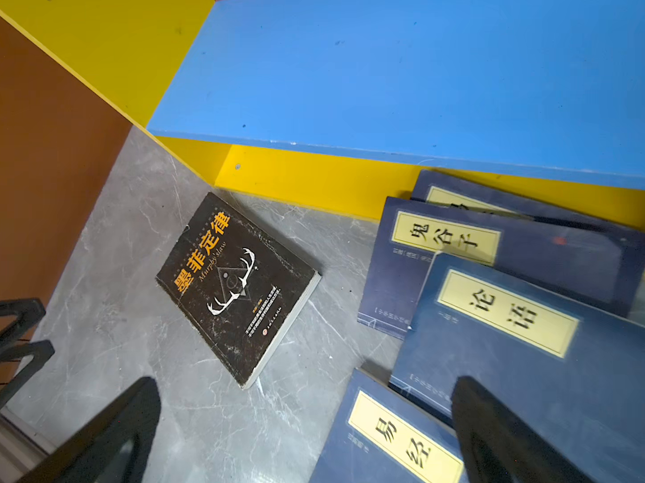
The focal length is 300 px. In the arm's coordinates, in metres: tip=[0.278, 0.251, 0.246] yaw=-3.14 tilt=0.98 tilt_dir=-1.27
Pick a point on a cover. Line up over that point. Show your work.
Cover: at (570, 259)
Going straight down, the gripper lands at: (395, 381)
Offset right in the picture: about 0.150 m
Offset up in the picture: about 0.083 m
Picture right, in the arm's axes = (cos(yaw), sin(yaw)) = (cos(-3.14), sin(-3.14)) = (-1.000, -0.002)
Picture up, in the arm's axes = (-sin(yaw), cos(yaw)) = (0.002, -1.000)
Move = offset right * picture right + offset up * picture up = 0.150 * (-1.000, -0.002) + 0.083 * (0.002, -1.000) = (-0.150, -0.083) m
New position = tip + move = (0.278, 0.251) + (-0.150, -0.083) = (0.128, 0.168) m
Length of the move = sqrt((-0.150)^2 + (-0.083)^2) = 0.171 m
Already lined up (within 0.02 m)? 0.171 >= 0.02, so no
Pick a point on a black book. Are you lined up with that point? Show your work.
Black book: at (234, 279)
Going straight down, the gripper lands at: (395, 381)
Offset right in the picture: about -0.185 m
Offset up in the picture: about 0.110 m
Picture right, in the arm's axes = (cos(yaw), sin(yaw)) = (cos(-3.14), sin(-3.14)) = (-1.000, -0.002)
Picture up, in the arm's axes = (-sin(yaw), cos(yaw)) = (0.002, -1.000)
Move = offset right * picture right + offset up * picture up = -0.185 * (-1.000, -0.002) + 0.110 * (0.002, -1.000) = (0.185, -0.110) m
New position = tip + move = (0.278, 0.251) + (0.185, -0.110) = (0.463, 0.141) m
Length of the move = sqrt(0.185^2 + (-0.110)^2) = 0.215 m
Lined up (within 0.02 m)? 0.215 >= 0.02, so no
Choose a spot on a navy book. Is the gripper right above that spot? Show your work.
Navy book: at (632, 400)
Going straight down, the gripper lands at: (395, 381)
Offset right in the picture: about 0.157 m
Offset up in the picture: about -0.010 m
Picture right, in the arm's axes = (cos(yaw), sin(yaw)) = (cos(-3.14), sin(-3.14)) = (-1.000, -0.002)
Picture up, in the arm's axes = (-sin(yaw), cos(yaw)) = (0.002, -1.000)
Move = offset right * picture right + offset up * picture up = 0.157 * (-1.000, -0.002) + (-0.010) * (0.002, -1.000) = (-0.157, 0.010) m
New position = tip + move = (0.278, 0.251) + (-0.157, 0.010) = (0.121, 0.261) m
Length of the move = sqrt((-0.157)^2 + 0.010^2) = 0.157 m
Lined up (within 0.02 m)? 0.157 >= 0.02, so no
